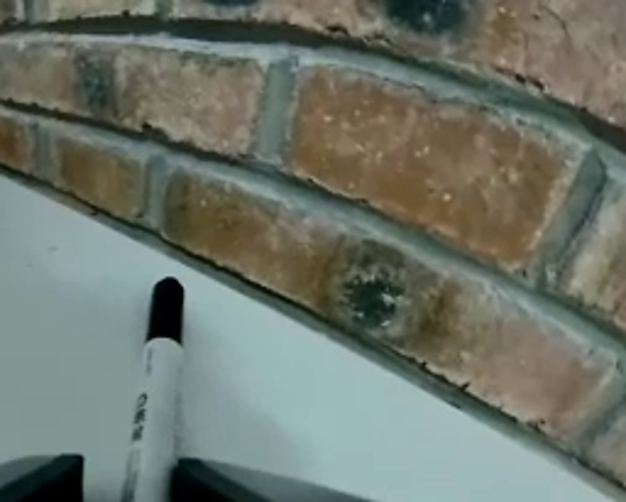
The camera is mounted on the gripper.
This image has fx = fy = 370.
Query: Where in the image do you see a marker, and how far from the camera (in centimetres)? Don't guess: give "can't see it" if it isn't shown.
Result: (x=140, y=488), 9 cm
